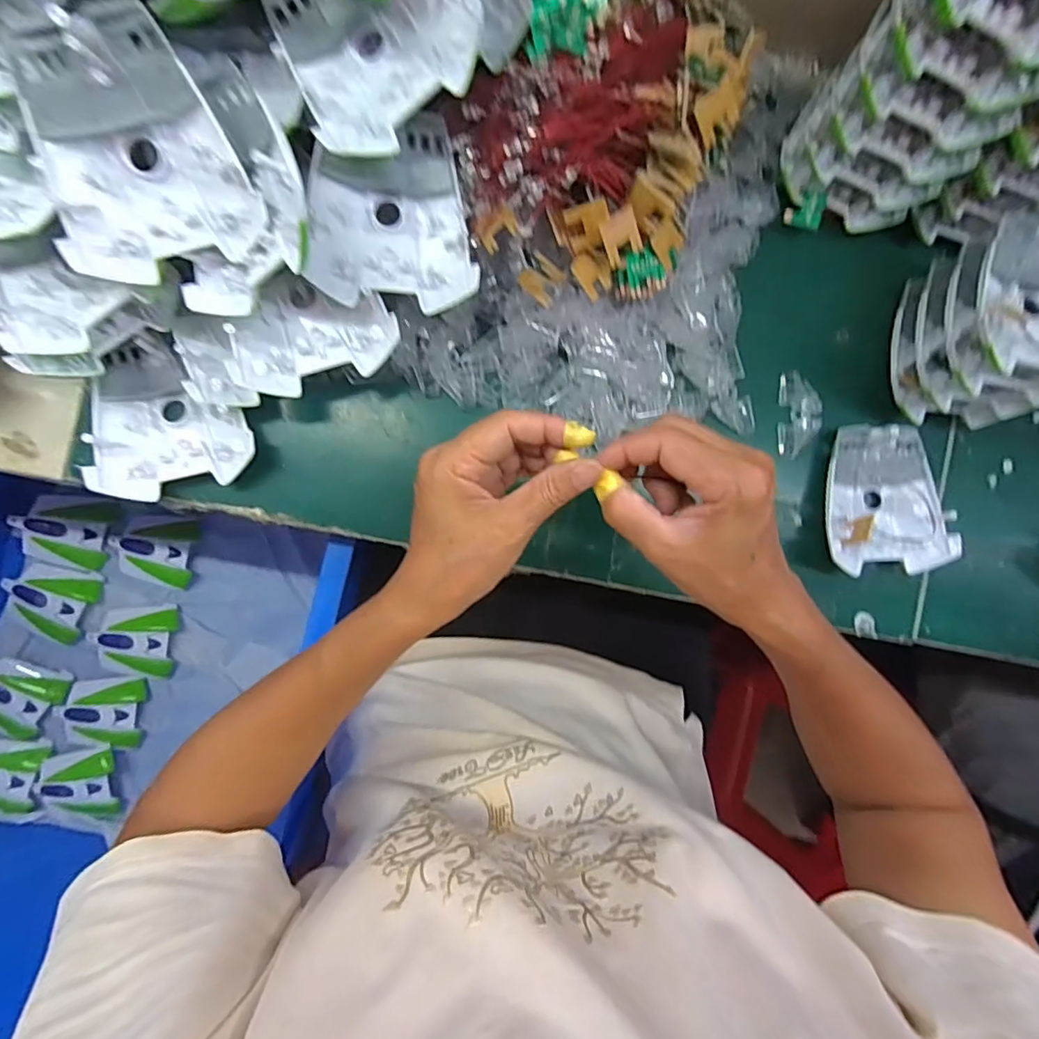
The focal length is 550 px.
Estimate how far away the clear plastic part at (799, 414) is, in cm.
42.4
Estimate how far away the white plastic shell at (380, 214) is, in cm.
32.3
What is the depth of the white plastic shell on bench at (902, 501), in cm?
41.4
